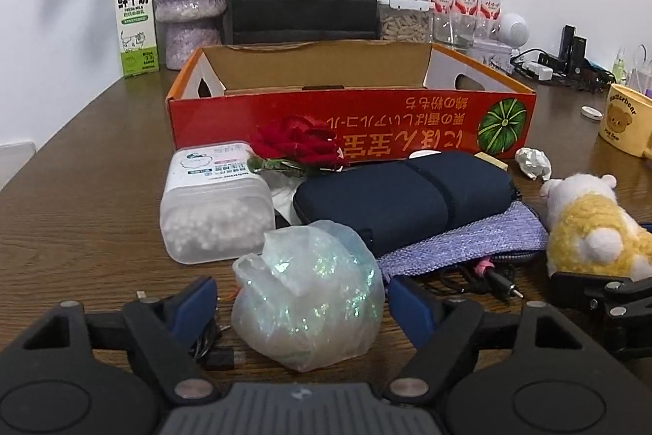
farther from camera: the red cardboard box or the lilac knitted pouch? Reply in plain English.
That would be the red cardboard box.

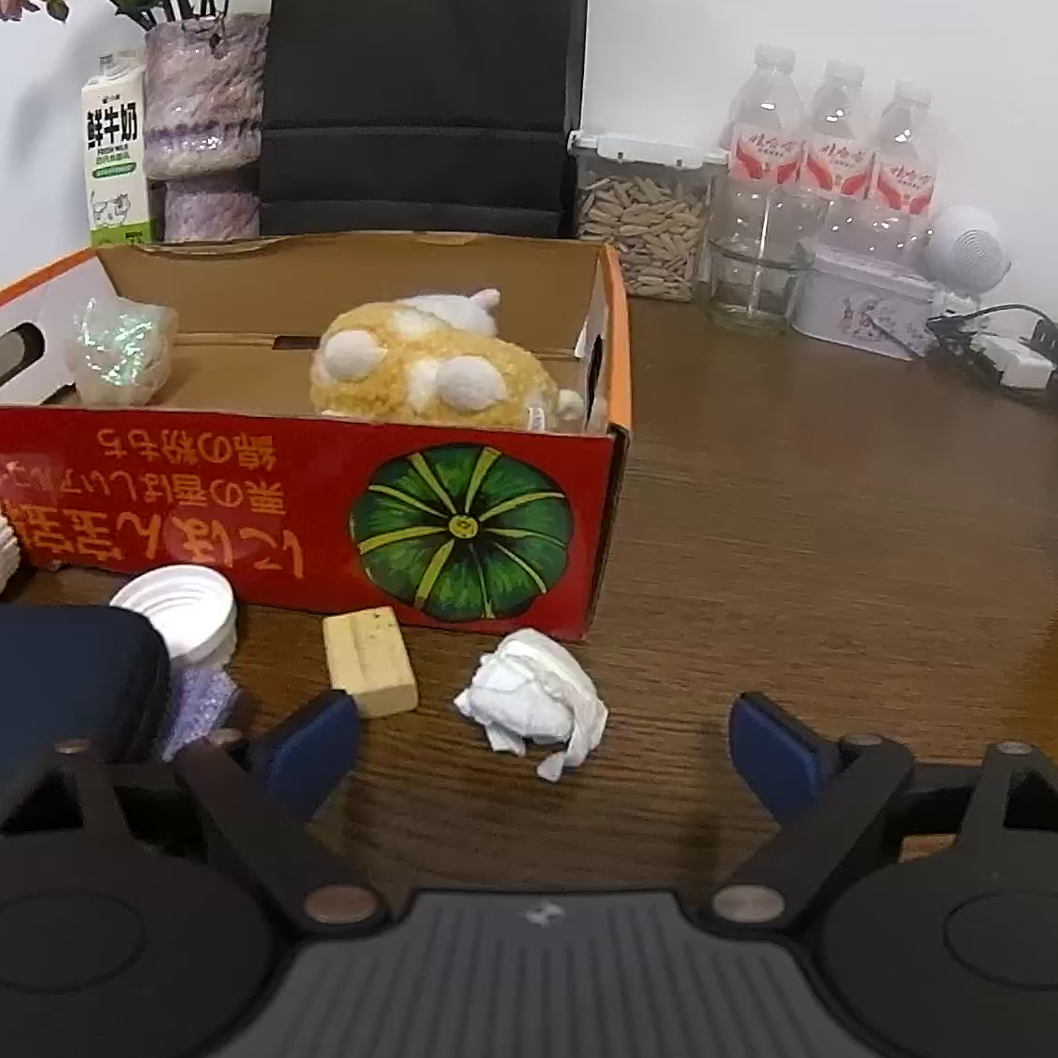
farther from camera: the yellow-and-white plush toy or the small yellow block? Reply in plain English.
That would be the yellow-and-white plush toy.

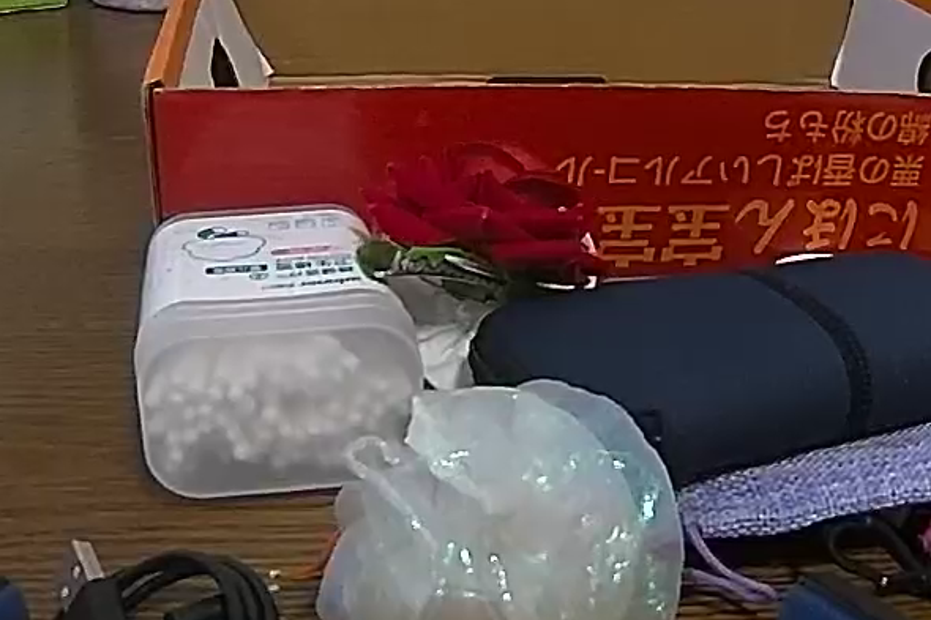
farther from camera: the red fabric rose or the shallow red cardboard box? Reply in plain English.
That would be the shallow red cardboard box.

